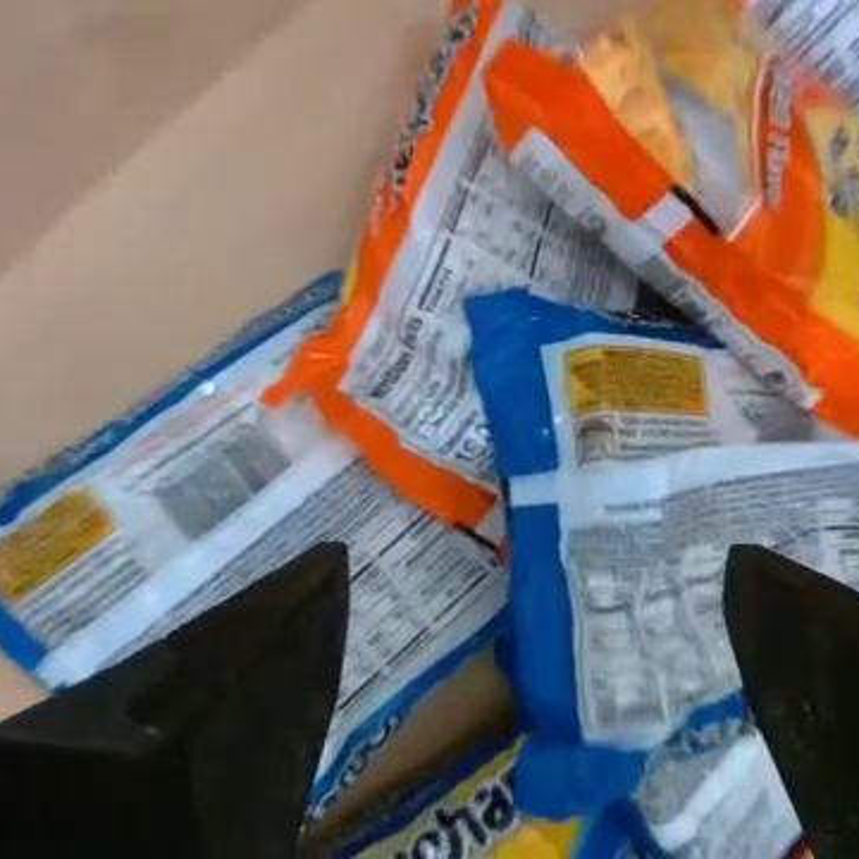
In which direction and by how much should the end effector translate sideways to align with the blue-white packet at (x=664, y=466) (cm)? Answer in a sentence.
Taken left-right from the claw, the blue-white packet at (x=664, y=466) is located 3cm right.
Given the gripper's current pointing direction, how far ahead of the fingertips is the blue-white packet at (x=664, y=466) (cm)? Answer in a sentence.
In the pointing direction, the distance still to close between the jaws and the blue-white packet at (x=664, y=466) is 6cm.
